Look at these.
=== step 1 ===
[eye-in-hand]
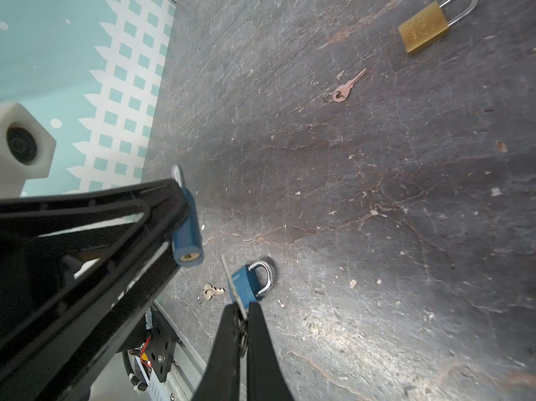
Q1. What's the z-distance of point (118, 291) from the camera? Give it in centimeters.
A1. 6.9

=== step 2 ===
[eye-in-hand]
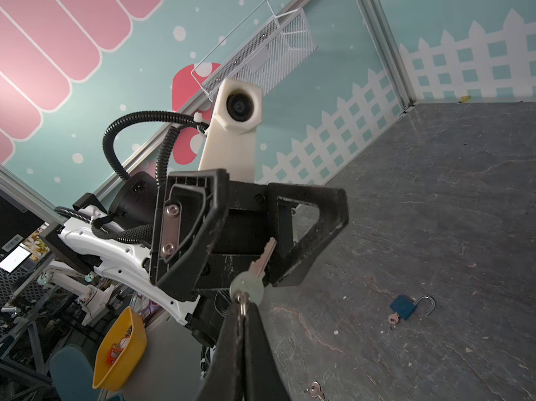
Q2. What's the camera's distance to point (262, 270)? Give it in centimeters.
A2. 14.6

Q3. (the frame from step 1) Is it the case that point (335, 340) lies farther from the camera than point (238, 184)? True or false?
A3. False

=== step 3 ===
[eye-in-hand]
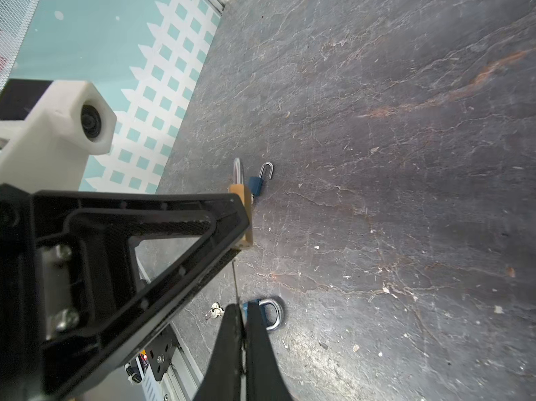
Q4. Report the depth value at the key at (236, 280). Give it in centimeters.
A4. 31.8

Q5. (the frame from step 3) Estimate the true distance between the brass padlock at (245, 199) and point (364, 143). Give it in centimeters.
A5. 19.8

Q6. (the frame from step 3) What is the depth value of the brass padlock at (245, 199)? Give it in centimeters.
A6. 10.0

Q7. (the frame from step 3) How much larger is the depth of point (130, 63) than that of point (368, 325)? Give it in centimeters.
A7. 33.9

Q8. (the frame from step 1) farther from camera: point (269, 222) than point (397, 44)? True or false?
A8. True

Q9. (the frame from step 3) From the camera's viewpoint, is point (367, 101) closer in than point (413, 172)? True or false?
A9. False

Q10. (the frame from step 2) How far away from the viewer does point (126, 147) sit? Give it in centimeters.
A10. 57.7

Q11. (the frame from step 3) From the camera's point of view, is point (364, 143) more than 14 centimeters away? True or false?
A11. True

